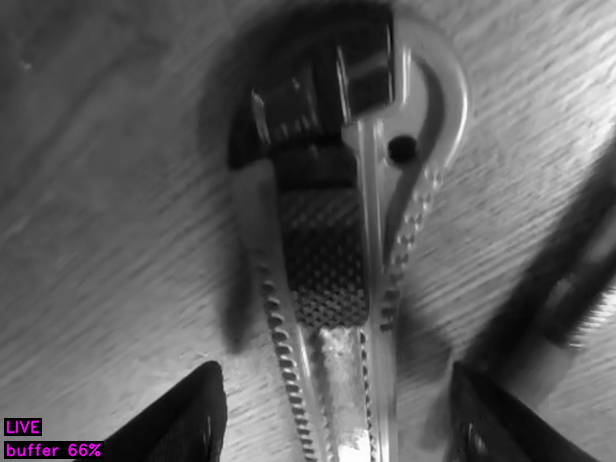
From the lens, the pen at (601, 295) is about 76 millimetres away.
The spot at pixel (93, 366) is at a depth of 109 millimetres.
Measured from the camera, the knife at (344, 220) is 64 millimetres away.
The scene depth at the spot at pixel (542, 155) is 69 millimetres.
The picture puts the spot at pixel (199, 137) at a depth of 74 millimetres.
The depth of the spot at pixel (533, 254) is 79 millimetres.
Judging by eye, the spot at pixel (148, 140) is 75 millimetres from the camera.
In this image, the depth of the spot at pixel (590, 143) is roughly 67 millimetres.
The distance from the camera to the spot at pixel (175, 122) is 73 millimetres.
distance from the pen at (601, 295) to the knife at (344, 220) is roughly 54 millimetres
